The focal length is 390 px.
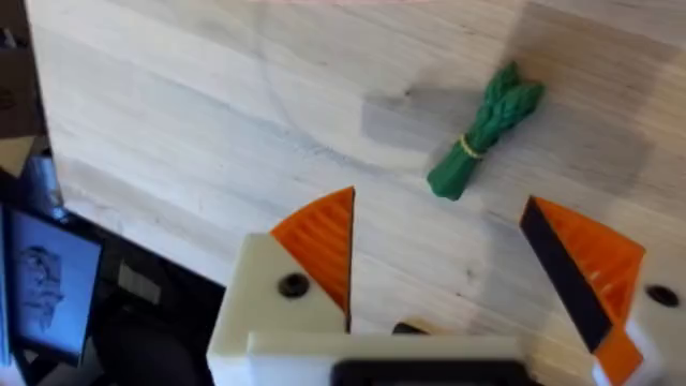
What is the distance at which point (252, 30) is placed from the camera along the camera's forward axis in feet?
0.994

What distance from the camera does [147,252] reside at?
6.624 ft

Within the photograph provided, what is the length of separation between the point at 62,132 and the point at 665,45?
1.779ft

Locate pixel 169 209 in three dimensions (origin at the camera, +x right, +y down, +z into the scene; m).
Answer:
(-0.190, 0.014, 0.435)

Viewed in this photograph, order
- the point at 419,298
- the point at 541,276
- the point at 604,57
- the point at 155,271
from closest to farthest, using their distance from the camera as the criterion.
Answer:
the point at 604,57, the point at 541,276, the point at 419,298, the point at 155,271

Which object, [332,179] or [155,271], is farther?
[155,271]

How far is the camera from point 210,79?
0.337 metres

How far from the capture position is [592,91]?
0.240 m

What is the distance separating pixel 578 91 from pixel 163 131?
0.352 meters

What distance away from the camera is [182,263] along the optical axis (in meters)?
0.473

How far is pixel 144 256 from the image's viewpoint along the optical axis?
204.4cm

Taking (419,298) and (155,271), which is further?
(155,271)

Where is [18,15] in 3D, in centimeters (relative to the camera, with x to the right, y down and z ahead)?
(-40.9, -23.1, 49.7)

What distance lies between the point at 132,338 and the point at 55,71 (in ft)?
3.851

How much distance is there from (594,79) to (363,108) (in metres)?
0.150

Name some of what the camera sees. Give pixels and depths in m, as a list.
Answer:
- vegetable (485, 131): 0.251 m

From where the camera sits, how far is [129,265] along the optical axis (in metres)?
2.129

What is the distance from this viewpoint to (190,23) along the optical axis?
0.320 metres
